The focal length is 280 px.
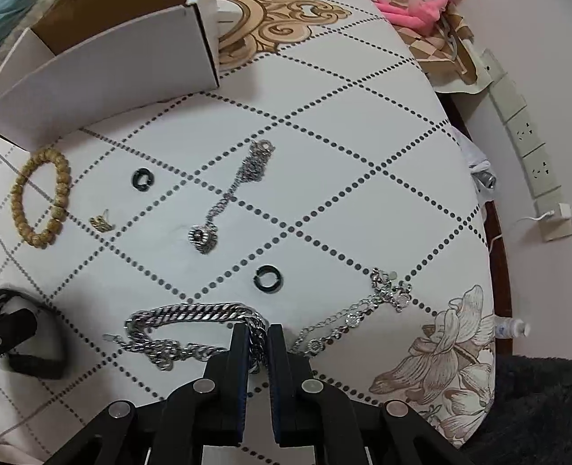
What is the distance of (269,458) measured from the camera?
10.9 cm

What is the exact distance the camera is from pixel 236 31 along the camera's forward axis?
0.584 ft

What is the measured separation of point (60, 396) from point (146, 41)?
222 mm

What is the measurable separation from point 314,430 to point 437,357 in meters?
0.103

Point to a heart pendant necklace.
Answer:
[206,236]

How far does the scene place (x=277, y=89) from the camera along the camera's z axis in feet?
0.529

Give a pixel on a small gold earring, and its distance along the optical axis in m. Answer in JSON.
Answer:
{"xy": [100, 221], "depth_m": 0.136}

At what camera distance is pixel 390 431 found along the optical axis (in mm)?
52

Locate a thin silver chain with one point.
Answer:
(353, 315)

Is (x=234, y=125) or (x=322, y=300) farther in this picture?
(x=234, y=125)

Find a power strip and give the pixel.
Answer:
(526, 146)

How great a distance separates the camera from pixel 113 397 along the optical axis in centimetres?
11.3

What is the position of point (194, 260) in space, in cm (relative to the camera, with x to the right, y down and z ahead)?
(-4.7, 1.4, 13.4)

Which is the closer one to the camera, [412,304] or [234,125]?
[412,304]

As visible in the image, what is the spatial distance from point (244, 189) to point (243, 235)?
25mm

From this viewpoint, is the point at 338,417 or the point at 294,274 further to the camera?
the point at 294,274

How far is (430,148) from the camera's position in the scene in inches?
6.08

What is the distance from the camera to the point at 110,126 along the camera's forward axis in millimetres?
155

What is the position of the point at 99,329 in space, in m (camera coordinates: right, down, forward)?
(-0.106, 0.053, 0.123)

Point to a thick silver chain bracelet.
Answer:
[188,313]

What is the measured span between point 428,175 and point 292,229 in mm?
91

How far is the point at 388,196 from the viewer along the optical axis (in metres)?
0.145
